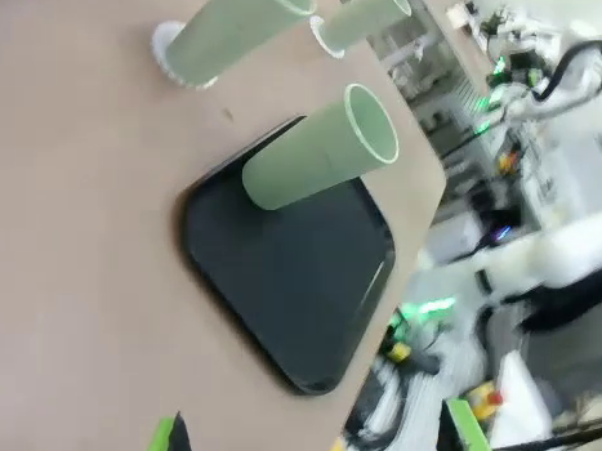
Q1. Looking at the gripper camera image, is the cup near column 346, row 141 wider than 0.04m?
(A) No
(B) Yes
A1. B

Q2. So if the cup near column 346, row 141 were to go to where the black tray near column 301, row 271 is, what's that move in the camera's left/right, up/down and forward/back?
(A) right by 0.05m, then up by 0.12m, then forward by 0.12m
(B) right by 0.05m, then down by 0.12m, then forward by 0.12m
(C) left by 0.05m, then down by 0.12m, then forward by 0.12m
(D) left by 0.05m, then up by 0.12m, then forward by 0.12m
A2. C

